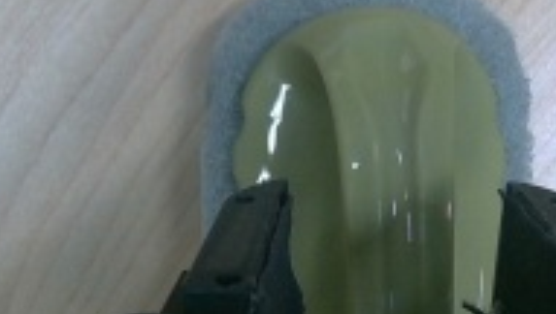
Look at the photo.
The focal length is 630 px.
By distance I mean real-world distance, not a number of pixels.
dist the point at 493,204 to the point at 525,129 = 2.9cm.
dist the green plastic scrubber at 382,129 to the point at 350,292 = 3.4cm.
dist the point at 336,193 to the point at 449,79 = 3.3cm.
